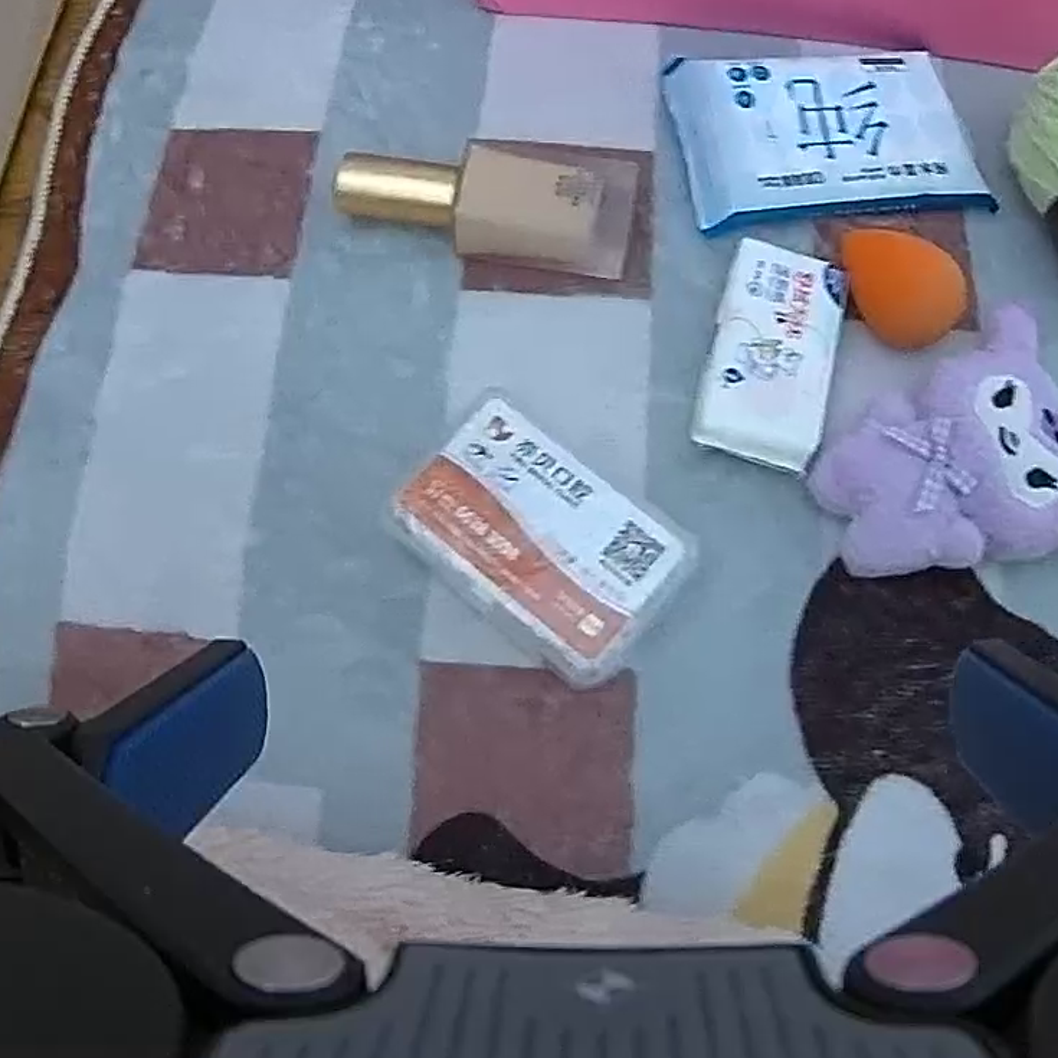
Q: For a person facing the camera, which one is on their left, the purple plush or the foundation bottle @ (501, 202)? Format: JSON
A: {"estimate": "the purple plush"}
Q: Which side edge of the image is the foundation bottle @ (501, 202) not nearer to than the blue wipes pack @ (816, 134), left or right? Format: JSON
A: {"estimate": "right"}
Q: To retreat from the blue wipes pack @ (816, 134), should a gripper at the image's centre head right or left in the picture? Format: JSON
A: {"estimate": "left"}
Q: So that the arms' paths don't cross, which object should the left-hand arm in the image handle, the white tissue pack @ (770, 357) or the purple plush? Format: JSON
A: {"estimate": "the white tissue pack"}
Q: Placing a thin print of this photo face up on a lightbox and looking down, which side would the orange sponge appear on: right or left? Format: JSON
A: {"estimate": "right"}
